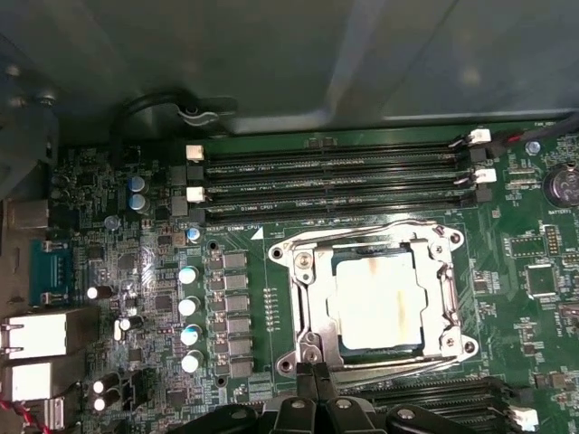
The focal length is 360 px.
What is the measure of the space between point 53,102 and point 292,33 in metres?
0.096

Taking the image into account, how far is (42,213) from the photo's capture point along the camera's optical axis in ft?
0.504

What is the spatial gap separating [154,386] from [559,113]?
25.6 centimetres

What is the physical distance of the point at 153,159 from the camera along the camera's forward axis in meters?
0.185

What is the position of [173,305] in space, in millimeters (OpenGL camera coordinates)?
(-58, -41, -176)

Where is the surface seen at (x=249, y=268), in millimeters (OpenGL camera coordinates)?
(-20, -24, -180)

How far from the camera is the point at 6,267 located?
149mm

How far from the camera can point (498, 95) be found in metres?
0.170

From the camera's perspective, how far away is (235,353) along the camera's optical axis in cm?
16.9

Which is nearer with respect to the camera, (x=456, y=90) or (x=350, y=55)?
(x=350, y=55)

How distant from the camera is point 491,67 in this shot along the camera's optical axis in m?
0.142

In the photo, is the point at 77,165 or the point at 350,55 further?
the point at 77,165

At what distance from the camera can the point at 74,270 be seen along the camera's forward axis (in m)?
0.175

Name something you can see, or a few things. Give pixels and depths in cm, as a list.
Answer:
- green circuit board [529, 299]: 18.7 cm
- dull silver-grey cpu [377, 301]: 17.4 cm
- shiny silver cpu cover [308, 293]: 17.5 cm

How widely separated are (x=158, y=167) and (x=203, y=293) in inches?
2.69

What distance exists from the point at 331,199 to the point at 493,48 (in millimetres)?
93

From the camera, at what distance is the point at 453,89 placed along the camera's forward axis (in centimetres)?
16.0

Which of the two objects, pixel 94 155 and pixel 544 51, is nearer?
pixel 544 51
